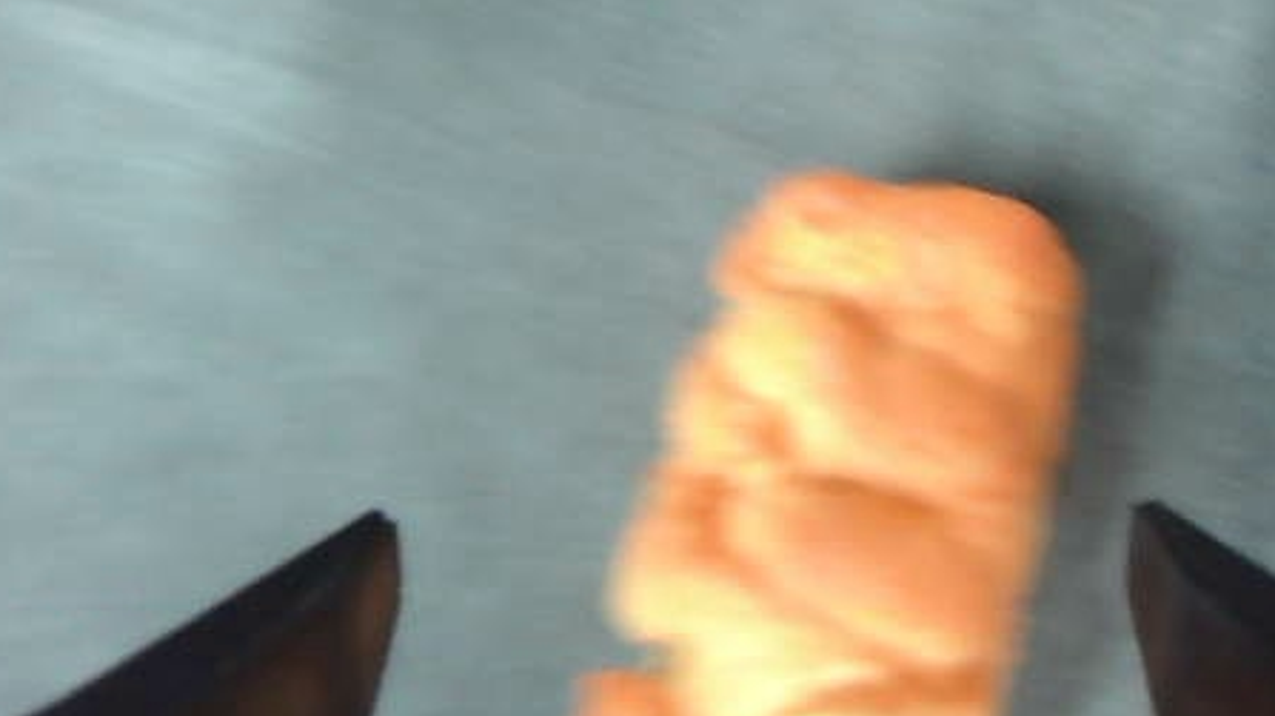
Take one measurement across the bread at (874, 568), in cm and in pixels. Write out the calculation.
Real size: about 5.7 cm
Edge pixels: (636, 514), (1028, 604)
Size in the image = sqrt((1028 - 636)^2 + (604 - 514)^2) = 402 px
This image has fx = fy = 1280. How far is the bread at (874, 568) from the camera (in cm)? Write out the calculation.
Depth = focal length * real size / size in the image = 1280 * 5.7 / 402 = 18.1 cm
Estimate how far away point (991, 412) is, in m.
0.176
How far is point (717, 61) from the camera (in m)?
0.244
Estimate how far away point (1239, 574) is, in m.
0.105
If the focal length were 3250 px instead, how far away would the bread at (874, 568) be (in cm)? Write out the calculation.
Depth = focal length * real size / size in the image = 3250 * 5.7 / 402 = 46.1 cm
